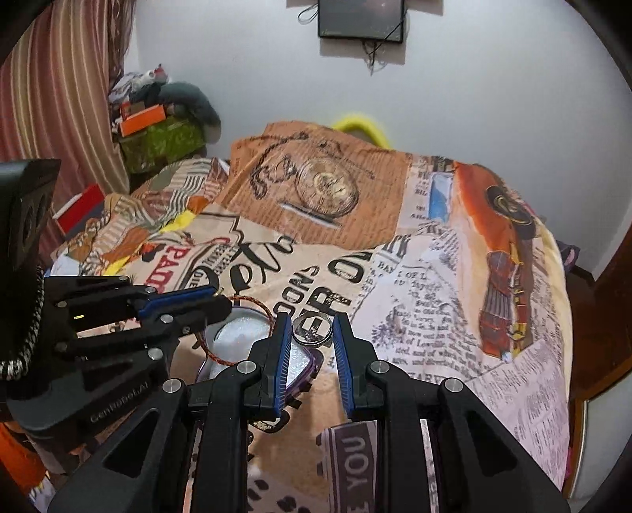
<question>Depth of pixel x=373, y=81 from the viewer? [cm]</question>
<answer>The camera is 91.2 cm from pixel x=373, y=81.</answer>
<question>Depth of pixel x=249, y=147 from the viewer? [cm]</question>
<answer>The camera is 48.3 cm from pixel x=249, y=147.</answer>
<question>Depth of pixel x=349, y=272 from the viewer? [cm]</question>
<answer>The camera is 26.9 cm from pixel x=349, y=272.</answer>
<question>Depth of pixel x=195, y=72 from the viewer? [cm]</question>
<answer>The camera is 110.2 cm from pixel x=195, y=72.</answer>
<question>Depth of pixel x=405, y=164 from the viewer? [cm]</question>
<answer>The camera is 57.2 cm from pixel x=405, y=164.</answer>
